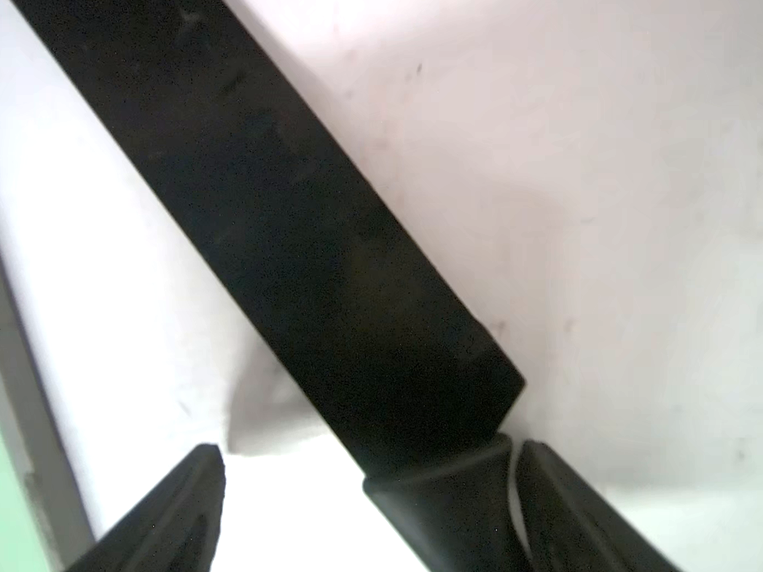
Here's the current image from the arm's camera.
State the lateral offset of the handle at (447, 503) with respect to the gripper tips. right: 1.8 cm
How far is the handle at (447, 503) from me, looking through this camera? 8.5 cm
